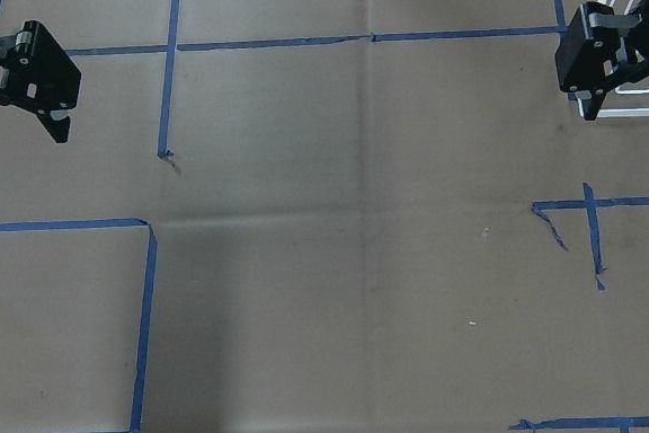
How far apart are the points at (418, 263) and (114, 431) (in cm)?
36.0
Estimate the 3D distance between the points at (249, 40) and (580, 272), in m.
0.49
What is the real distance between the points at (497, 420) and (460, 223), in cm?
21.6
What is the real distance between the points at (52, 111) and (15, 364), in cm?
40.2
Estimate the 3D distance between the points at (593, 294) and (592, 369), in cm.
8.1
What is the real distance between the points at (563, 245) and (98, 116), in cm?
56.9
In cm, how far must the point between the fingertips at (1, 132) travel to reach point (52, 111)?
6.3
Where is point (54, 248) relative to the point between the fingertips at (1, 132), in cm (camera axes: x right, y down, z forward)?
-8.2, 9.4, 31.8
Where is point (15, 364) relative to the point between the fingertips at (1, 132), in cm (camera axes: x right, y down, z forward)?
-10.2, 21.5, 26.1
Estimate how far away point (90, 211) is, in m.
0.91
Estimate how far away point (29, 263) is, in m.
0.88
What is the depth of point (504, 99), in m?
0.94
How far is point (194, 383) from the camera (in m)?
0.81
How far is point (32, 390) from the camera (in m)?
0.82
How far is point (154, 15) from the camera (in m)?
1.02
